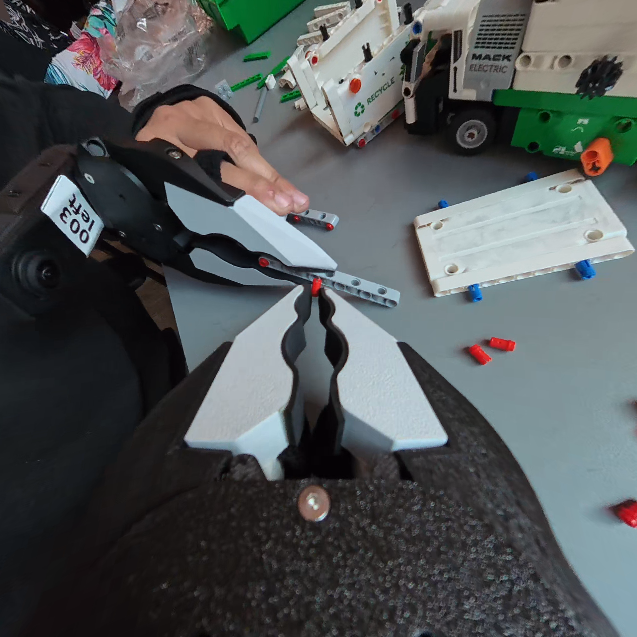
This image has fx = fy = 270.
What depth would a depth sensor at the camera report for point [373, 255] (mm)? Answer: 180 millimeters
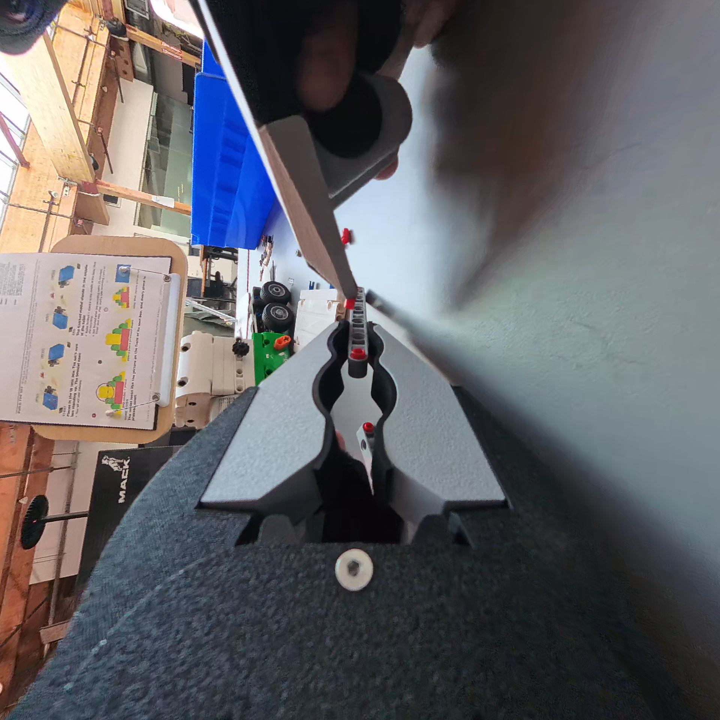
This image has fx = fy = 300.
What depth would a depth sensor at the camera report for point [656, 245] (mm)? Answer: 68 millimeters
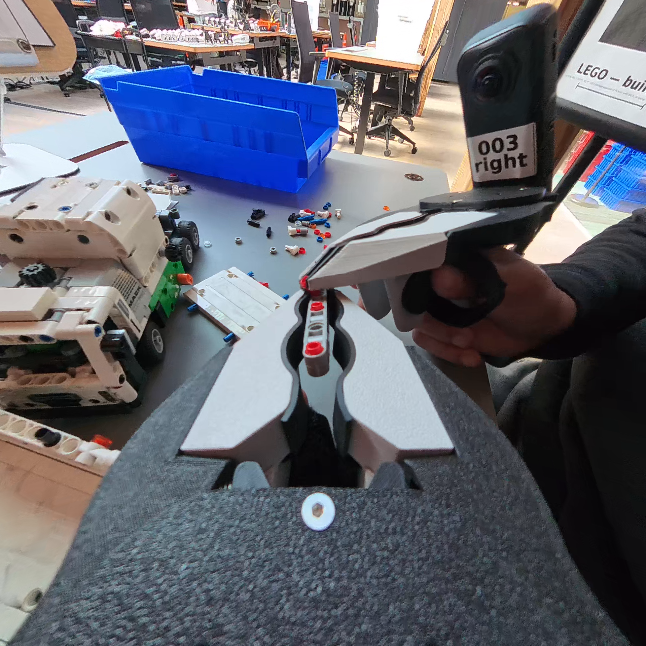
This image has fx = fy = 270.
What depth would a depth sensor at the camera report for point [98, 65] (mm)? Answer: 3178 millimeters
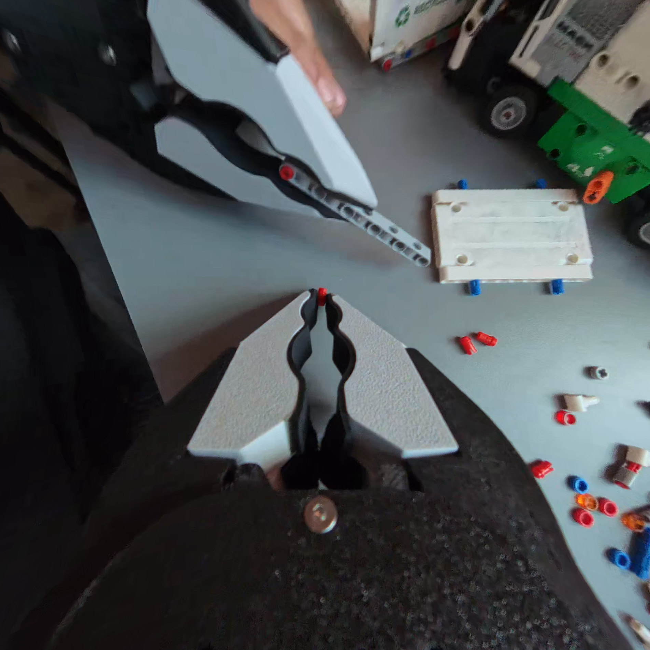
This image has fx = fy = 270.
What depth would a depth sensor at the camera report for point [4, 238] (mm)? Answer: 211 millimeters
